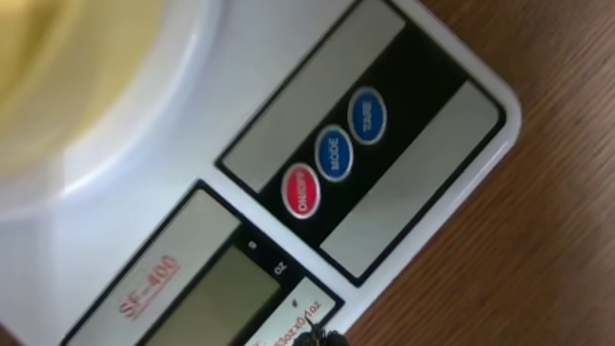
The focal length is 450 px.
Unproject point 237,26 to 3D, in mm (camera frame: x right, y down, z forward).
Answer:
(-19, -41, 130)

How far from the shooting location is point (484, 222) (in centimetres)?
14.2

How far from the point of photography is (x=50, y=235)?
0.133 m

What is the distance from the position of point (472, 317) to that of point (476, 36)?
0.092 m

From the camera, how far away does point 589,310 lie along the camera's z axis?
13.7cm

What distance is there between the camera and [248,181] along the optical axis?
130 millimetres

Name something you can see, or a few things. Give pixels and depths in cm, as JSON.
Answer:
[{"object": "display", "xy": [199, 330], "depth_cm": 13.2}, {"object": "scale", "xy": [441, 130], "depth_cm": 12.9}, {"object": "buttons", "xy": [330, 157], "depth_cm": 12.9}]

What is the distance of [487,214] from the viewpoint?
142mm

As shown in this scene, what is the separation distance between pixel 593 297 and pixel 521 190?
4.1 centimetres

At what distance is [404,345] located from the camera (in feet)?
0.468

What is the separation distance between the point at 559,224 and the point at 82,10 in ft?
0.493

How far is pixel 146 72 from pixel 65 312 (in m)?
0.075

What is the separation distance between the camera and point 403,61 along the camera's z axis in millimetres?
128

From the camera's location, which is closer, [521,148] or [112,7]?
[112,7]

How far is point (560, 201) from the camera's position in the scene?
5.49 inches

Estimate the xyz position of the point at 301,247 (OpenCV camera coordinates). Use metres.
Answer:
(-0.002, 0.022, 0.131)

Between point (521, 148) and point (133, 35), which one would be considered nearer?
point (133, 35)
